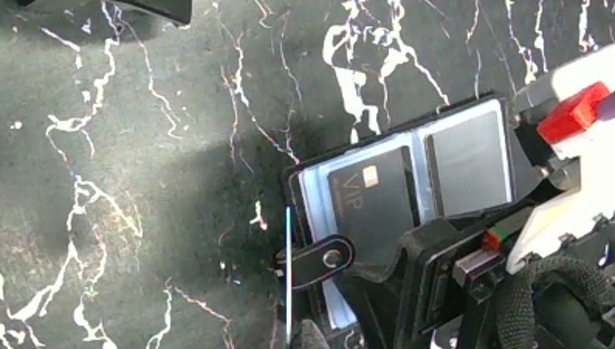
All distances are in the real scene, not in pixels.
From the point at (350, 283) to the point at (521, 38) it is 19.7 centimeters.
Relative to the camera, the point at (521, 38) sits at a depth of 42.2 centimeters.
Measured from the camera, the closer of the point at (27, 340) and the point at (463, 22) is the point at (27, 340).
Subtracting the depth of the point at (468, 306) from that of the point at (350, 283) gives 6.7 centimeters.
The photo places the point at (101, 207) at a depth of 31.0 centimeters.
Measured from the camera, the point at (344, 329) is 37.9 centimeters away.
